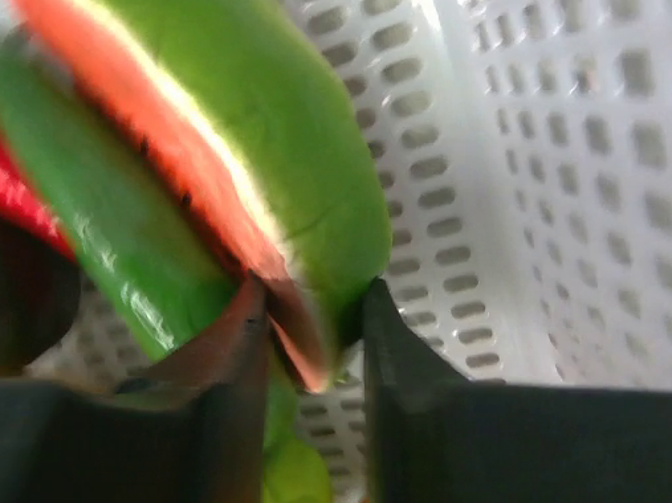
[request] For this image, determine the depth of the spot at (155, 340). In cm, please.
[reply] 13.9
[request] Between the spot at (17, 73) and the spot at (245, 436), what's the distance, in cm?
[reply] 11.5
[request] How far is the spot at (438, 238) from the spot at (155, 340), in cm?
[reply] 8.5
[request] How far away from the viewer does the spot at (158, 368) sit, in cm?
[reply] 8.4
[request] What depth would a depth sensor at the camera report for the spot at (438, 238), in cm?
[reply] 15.8
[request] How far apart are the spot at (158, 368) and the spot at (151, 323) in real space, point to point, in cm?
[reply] 5.7
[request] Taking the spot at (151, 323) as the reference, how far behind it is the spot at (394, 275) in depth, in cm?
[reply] 2.7
